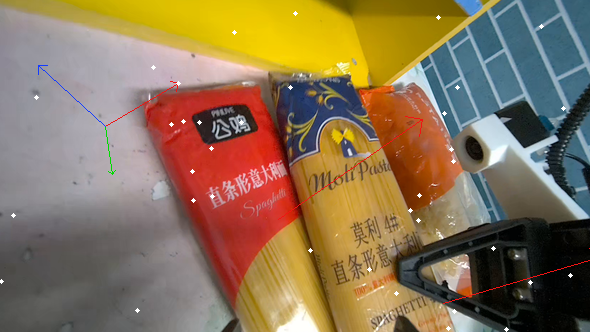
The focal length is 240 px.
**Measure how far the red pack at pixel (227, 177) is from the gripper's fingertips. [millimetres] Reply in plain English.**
Straight-line range from the fingertips to the red pack at pixel (227, 177): 95 mm.

